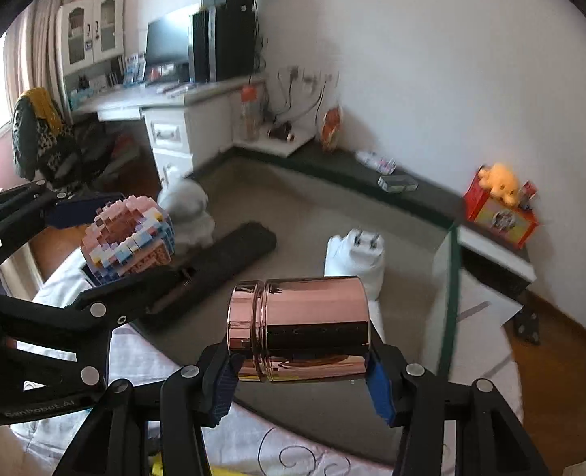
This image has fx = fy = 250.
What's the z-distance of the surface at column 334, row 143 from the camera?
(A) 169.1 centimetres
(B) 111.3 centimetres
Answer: (B)
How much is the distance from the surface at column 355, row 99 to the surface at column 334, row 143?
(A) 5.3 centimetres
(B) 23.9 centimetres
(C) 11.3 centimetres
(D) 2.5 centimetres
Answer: (B)
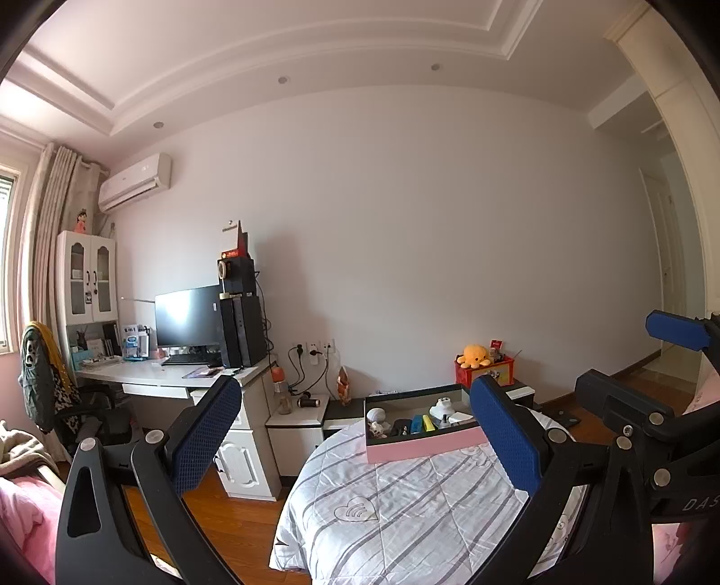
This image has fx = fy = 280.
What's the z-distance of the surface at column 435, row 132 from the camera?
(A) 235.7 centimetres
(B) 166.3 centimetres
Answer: (B)
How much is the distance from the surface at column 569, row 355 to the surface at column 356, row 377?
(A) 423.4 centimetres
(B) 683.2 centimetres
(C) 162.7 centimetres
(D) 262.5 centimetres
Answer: (C)
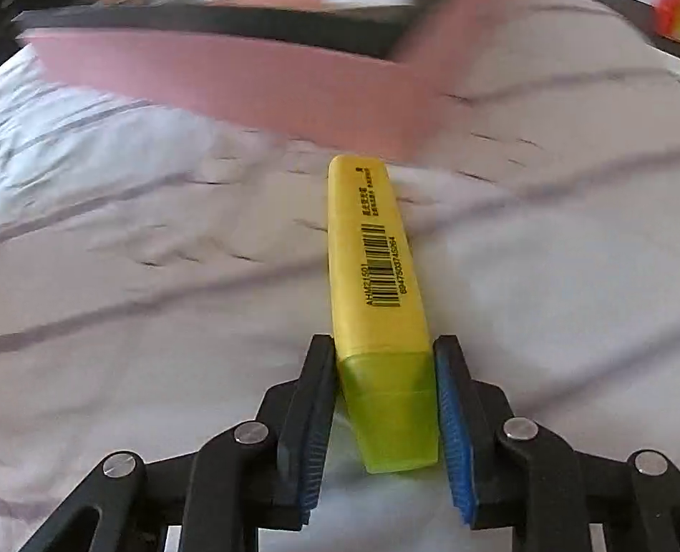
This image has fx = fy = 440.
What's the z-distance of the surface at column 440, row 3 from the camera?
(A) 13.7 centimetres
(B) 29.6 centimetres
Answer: (A)
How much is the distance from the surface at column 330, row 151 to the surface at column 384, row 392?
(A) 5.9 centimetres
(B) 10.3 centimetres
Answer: (B)
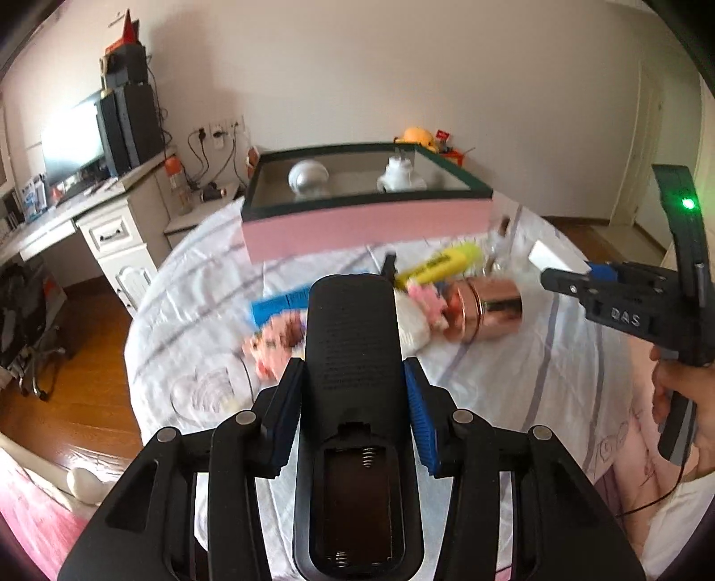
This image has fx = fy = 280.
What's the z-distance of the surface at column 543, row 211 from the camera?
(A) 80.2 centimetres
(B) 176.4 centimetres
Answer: (B)
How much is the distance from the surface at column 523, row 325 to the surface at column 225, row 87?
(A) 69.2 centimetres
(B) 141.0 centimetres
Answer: (B)
